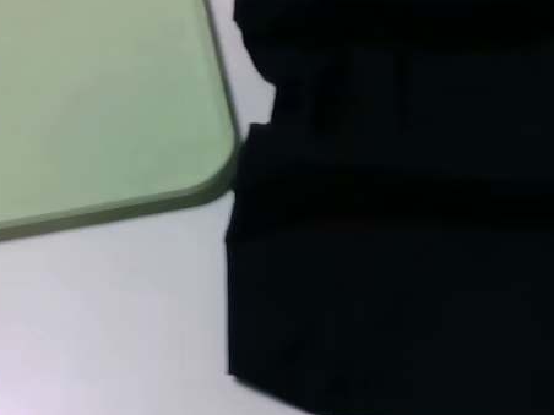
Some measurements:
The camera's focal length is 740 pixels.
Operator: What's the distance between point column 233, row 262 and point column 242, row 320, in centimetres? Digits only.
Robot: 3.2
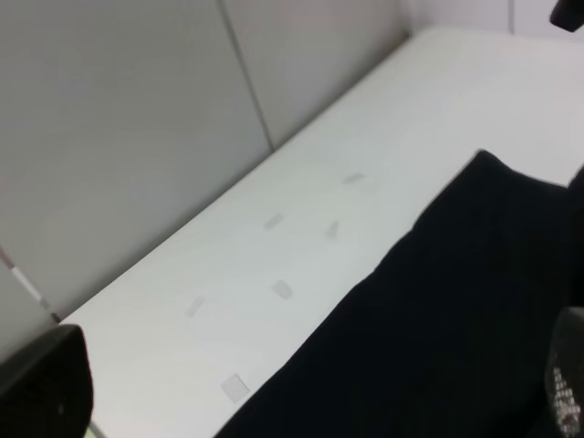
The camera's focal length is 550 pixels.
Operator: What's the distance between point column 309, row 265 and point column 164, row 338, in centimetres? Digits only.
Robot: 18.3
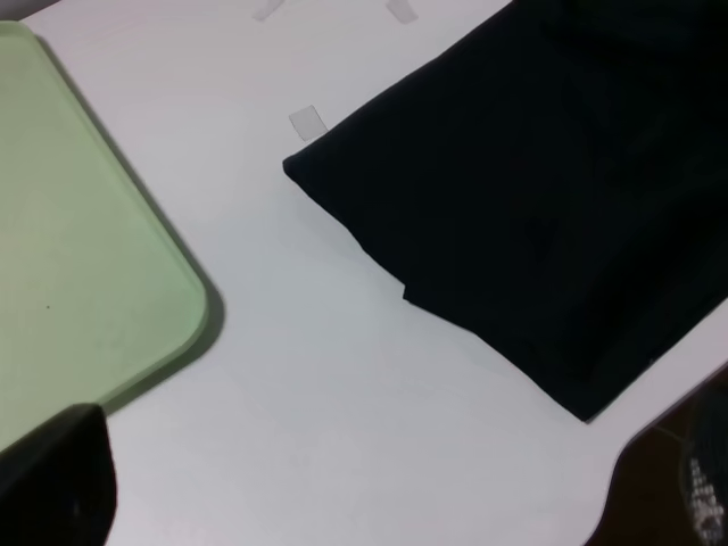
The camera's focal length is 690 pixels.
Operator: What's the distance between point column 668, row 403 and point column 551, row 410, in centimetres? Digits only.
Robot: 5.9
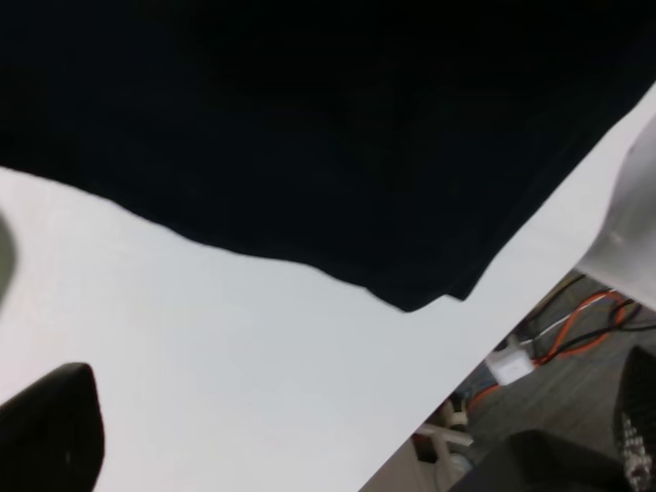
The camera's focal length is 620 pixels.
Operator: What's the distance between point column 523, row 287 and point column 461, row 200, in centimetres? Digits only.
Robot: 6.6
